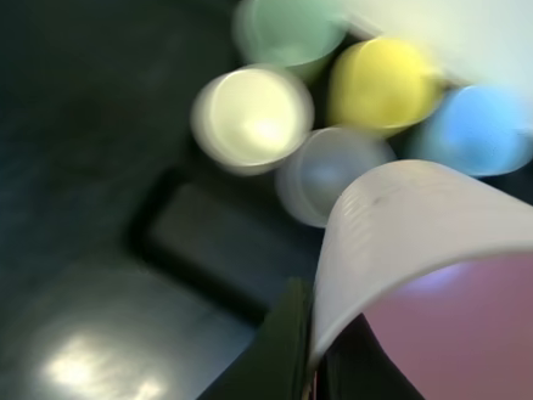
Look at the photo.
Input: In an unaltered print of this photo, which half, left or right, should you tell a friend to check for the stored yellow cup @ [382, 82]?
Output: right
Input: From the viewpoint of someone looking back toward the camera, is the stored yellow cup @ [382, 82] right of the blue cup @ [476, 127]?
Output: yes
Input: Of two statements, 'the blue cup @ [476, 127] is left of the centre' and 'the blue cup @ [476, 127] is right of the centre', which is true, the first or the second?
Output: the second
